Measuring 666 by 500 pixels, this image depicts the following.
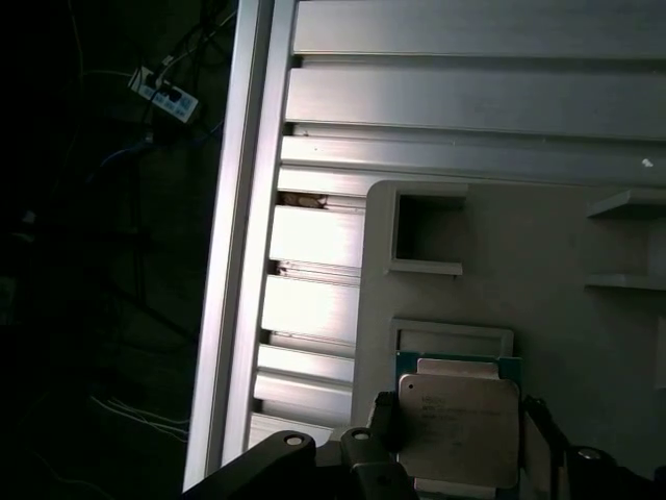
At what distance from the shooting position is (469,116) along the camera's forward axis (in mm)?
211

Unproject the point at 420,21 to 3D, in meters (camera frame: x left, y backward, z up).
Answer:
(-0.048, -0.219, 0.127)

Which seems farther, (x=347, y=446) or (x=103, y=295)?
(x=103, y=295)

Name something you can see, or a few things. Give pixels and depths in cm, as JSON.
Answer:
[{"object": "cpu", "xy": [458, 425], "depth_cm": 11.9}, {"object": "grey fixture plate", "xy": [520, 240], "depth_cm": 19.8}]

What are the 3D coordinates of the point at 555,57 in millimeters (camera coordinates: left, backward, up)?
(-112, -203, 100)

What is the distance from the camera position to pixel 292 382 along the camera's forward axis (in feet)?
0.74

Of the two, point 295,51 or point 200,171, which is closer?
point 295,51

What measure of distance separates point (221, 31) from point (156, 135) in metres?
0.37

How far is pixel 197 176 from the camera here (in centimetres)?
120.8

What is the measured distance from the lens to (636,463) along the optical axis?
18.2cm

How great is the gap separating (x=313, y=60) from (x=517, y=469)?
216mm

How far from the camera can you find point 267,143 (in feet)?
0.76

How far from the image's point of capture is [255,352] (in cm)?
23.0

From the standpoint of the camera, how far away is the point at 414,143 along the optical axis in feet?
0.71

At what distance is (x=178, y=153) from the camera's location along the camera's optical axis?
1.23m

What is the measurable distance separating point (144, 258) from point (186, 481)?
1.12 metres

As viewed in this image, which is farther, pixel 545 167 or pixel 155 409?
pixel 155 409
